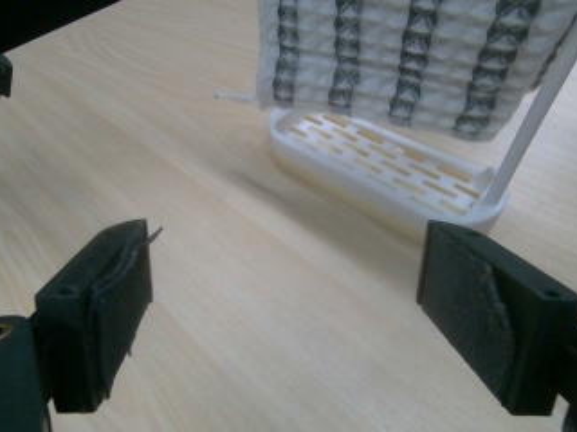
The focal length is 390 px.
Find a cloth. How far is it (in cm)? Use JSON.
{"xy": [415, 63], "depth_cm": 18.9}
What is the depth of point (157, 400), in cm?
19.2
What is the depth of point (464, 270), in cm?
8.1
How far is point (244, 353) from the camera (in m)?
0.202
